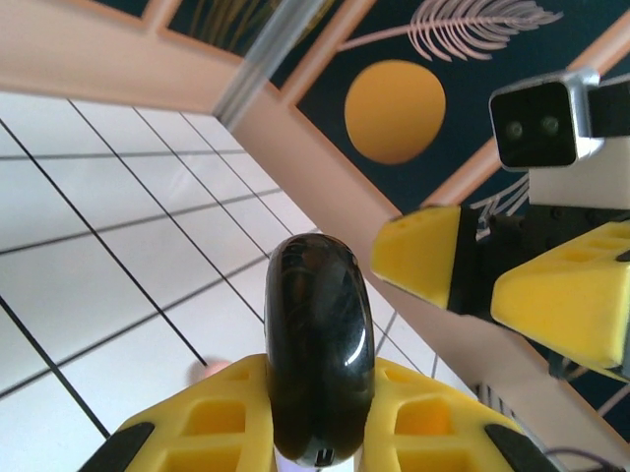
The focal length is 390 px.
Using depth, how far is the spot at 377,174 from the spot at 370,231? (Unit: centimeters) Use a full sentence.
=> The spot at 370,231 lies at a distance from the spot at 377,174 of about 10.9 cm.
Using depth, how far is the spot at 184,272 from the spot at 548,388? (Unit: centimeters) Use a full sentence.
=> The spot at 548,388 lies at a distance from the spot at 184,272 of about 65.8 cm.
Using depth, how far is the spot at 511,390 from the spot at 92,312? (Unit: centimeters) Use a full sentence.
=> The spot at 92,312 lies at a distance from the spot at 511,390 of about 70.5 cm.
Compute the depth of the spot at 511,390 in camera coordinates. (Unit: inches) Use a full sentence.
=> The spot at 511,390 appears at a camera distance of 27.8 in.
